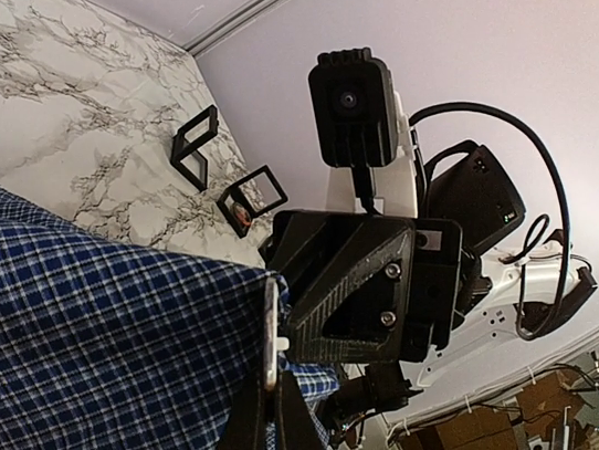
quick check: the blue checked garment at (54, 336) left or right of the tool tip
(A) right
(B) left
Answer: (B)
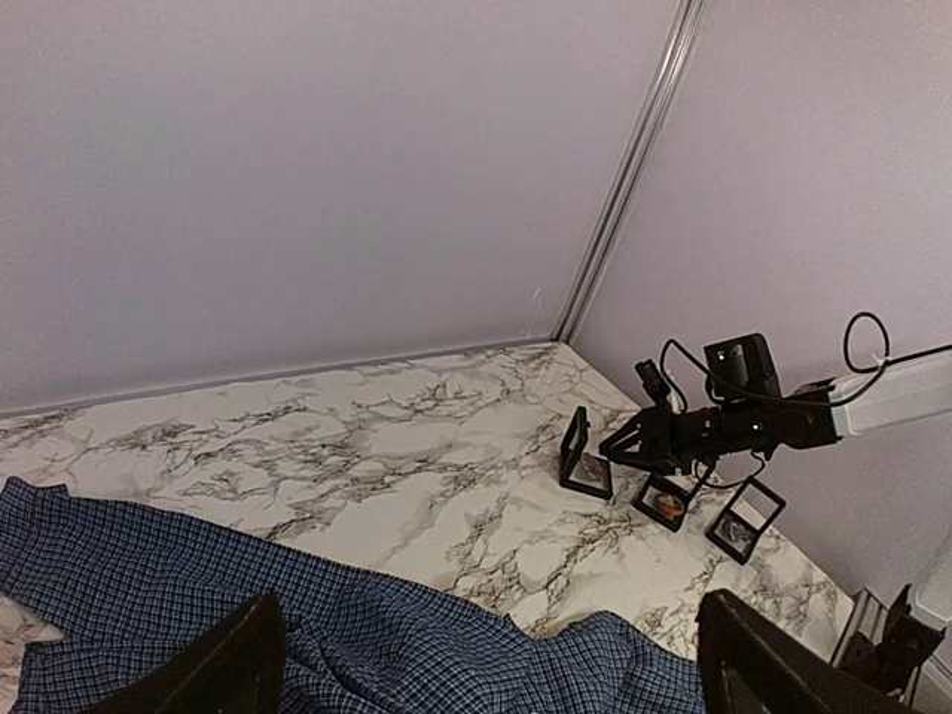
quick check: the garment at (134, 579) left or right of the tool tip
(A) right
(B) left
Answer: (B)
